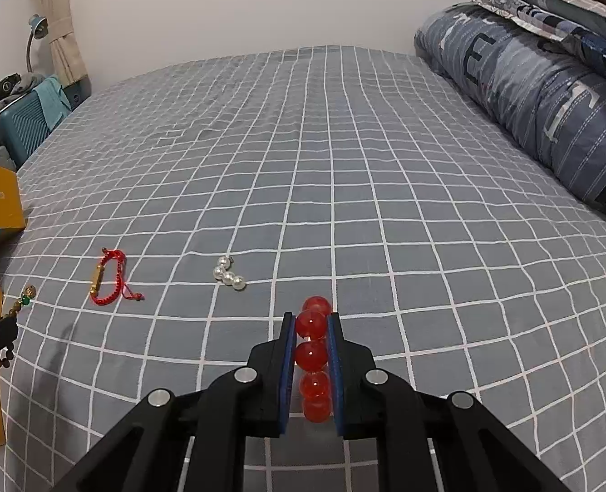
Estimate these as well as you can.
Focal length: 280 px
The spot at pixel column 531, row 160 appears at a camera distance of 42.3 cm.
The depth of the spot at pixel column 276, row 237 is 27.4 cm.
The image puts the spot at pixel column 253, row 327 at a depth of 20.4 cm.
Straight-line distance, the spot at pixel column 276, row 237 to the spot at pixel column 167, row 87: 82.3 cm.
The spot at pixel column 413, row 303 is at a depth of 21.2 cm.
Of the spot at pixel column 275, row 226 and the spot at pixel column 167, row 87, the one sitting further away is the spot at pixel column 167, row 87.
In the real scene, the spot at pixel column 253, row 327 and the spot at pixel column 275, row 226 are separated by 11.7 cm, point to point.
The estimated distance from the spot at pixel column 531, row 160 to the spot at pixel column 413, row 303 is 50.0 cm.
